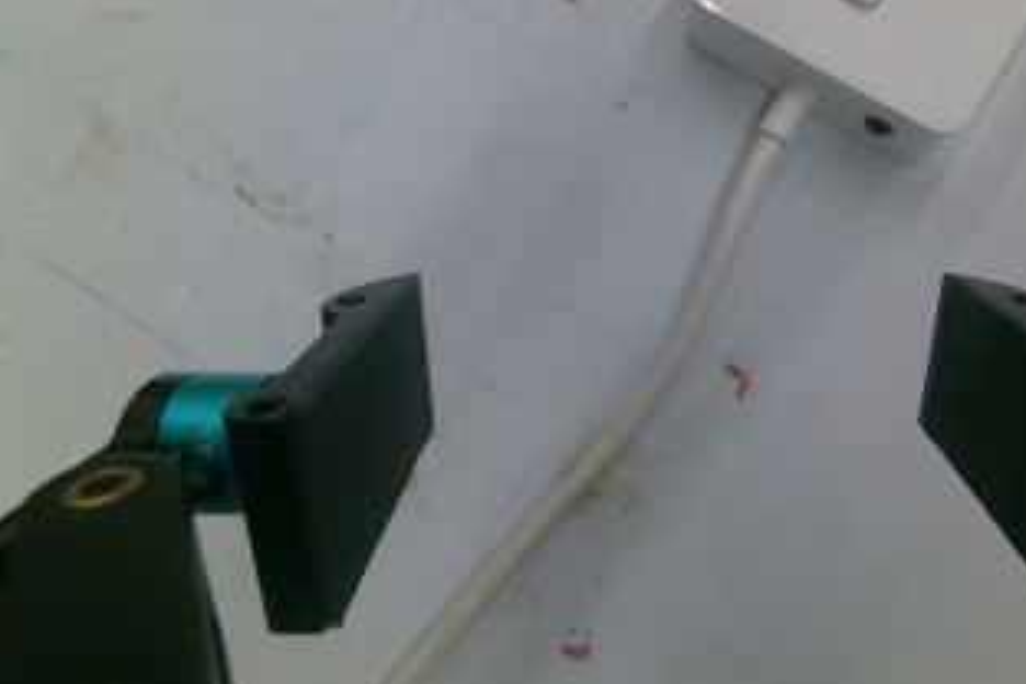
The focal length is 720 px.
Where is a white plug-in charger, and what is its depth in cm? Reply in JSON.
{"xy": [873, 8], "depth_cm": 19.3}
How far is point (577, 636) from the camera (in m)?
0.22
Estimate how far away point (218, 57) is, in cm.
24.4
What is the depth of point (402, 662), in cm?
22.3
